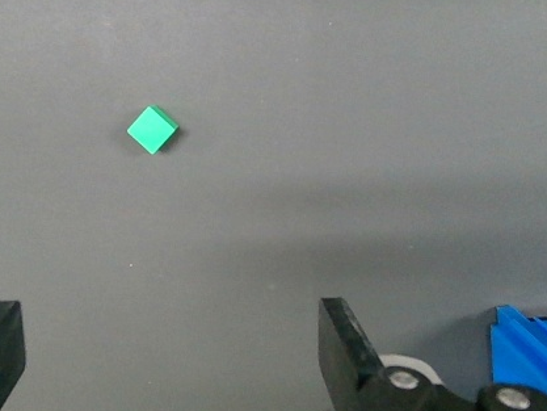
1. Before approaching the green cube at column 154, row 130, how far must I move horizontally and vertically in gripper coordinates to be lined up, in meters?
0.042 left / 0.041 up
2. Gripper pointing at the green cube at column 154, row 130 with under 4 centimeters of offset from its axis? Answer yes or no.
no
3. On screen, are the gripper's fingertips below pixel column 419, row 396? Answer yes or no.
no
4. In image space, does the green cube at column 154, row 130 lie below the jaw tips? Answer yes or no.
no
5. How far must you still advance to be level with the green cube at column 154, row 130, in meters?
0.364
